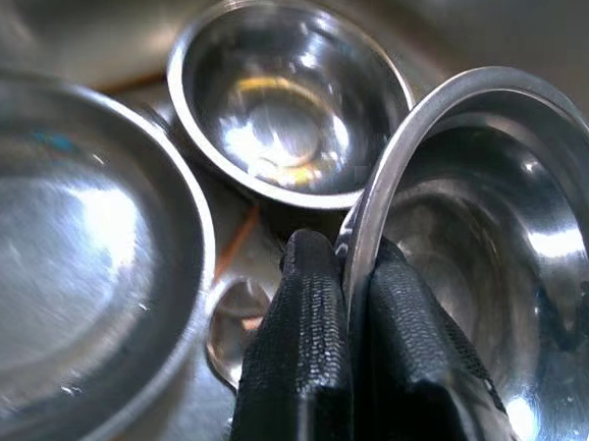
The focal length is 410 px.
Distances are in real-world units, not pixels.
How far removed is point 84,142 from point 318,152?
0.146m

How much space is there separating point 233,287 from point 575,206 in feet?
0.565

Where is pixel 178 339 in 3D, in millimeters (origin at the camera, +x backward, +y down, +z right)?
(-195, 55, -54)

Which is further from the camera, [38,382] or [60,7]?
[60,7]

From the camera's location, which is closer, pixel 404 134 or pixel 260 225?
pixel 404 134

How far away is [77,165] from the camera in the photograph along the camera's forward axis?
0.225 m

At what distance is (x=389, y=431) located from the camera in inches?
2.45

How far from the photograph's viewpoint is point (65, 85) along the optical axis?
22.0 cm

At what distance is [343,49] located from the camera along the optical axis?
290 mm

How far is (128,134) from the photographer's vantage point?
229mm

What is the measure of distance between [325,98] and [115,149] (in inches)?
5.83

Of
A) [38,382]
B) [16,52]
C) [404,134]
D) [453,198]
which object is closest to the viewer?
[404,134]

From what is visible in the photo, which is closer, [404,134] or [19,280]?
[404,134]

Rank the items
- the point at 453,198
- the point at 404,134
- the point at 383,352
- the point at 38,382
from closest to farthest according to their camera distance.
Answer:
1. the point at 383,352
2. the point at 404,134
3. the point at 453,198
4. the point at 38,382

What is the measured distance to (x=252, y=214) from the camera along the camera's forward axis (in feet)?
0.864

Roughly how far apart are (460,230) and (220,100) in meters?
0.179

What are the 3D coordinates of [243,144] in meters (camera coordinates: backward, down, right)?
(-0.272, -0.050, -0.034)

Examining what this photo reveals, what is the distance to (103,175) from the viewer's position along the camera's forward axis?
229 millimetres

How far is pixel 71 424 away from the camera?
0.179 meters

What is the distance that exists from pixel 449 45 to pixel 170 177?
0.230 meters

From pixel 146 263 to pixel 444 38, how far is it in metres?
0.265

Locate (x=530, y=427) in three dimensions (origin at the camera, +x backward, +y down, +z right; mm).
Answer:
(-147, 74, 84)

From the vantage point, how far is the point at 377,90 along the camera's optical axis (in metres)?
0.289
